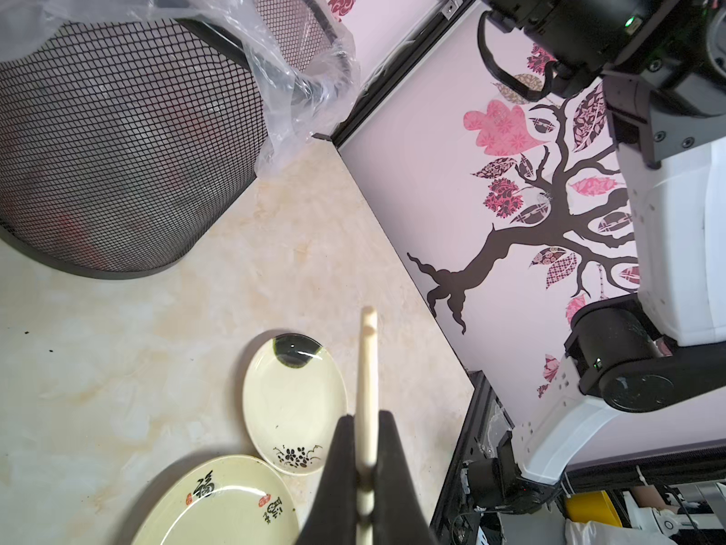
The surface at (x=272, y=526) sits 30.3 cm from the camera.
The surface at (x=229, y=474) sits 29.1 cm from the camera.
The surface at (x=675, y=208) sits 22.2 cm from the camera.
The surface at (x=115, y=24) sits 13.3 cm from the camera.
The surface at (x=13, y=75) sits 15.3 cm from the camera.
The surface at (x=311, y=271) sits 52.4 cm from the camera.
